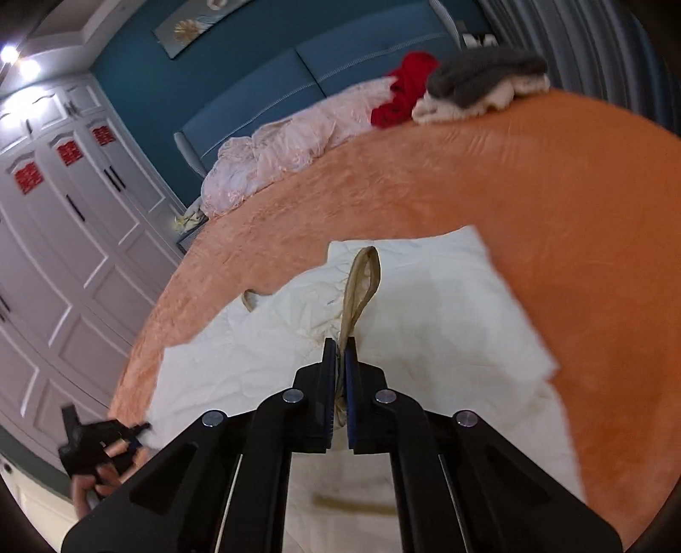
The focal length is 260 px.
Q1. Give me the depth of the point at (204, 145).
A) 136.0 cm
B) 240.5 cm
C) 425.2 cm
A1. A

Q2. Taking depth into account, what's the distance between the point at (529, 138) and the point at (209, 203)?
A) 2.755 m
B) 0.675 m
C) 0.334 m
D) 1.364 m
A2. D

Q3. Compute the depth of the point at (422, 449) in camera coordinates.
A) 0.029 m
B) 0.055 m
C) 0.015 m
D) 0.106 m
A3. B

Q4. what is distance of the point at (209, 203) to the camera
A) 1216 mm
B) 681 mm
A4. A

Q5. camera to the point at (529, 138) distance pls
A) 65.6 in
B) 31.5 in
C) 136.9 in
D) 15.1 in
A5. D

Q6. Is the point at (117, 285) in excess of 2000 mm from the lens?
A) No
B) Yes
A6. A

